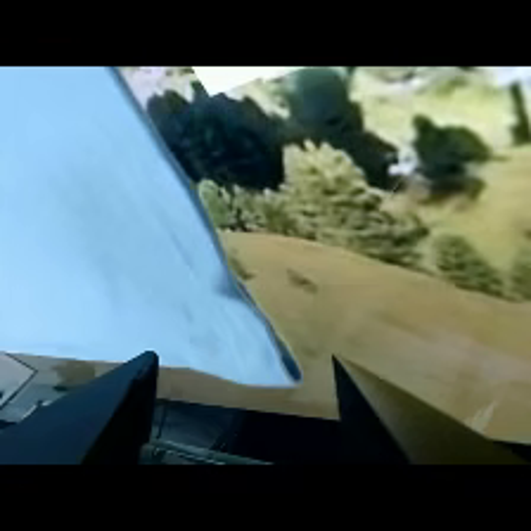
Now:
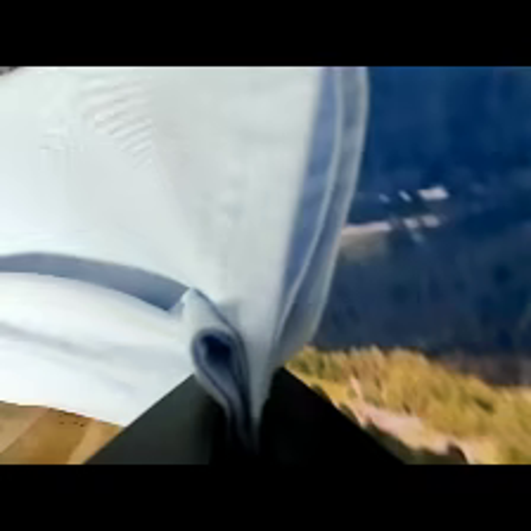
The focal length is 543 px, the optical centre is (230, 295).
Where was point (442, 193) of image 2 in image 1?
out of view
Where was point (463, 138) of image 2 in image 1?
out of view
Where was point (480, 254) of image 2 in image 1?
out of view
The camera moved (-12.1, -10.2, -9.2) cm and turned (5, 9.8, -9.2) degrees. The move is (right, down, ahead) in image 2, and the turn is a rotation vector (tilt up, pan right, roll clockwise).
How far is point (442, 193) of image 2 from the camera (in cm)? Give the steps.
Same point in image 1: out of view, so can't triangulate
Depth by eye: about 18.1 cm
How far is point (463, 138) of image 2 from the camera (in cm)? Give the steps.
Same point in image 1: out of view, so can't triangulate
Depth by eye: about 16.7 cm
